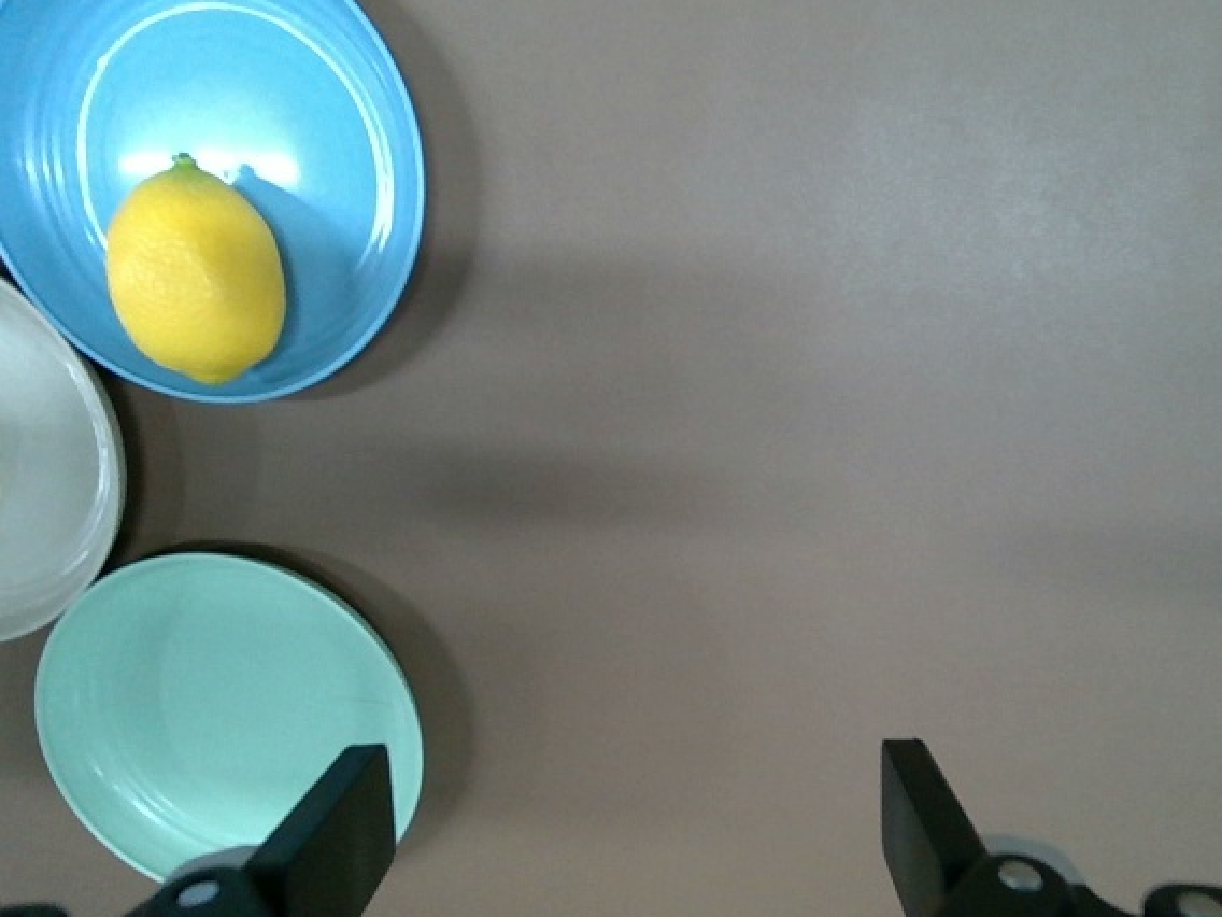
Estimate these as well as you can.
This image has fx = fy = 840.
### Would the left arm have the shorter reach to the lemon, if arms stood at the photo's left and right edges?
Yes.

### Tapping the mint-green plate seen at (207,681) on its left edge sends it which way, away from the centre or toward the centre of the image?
Toward the centre.

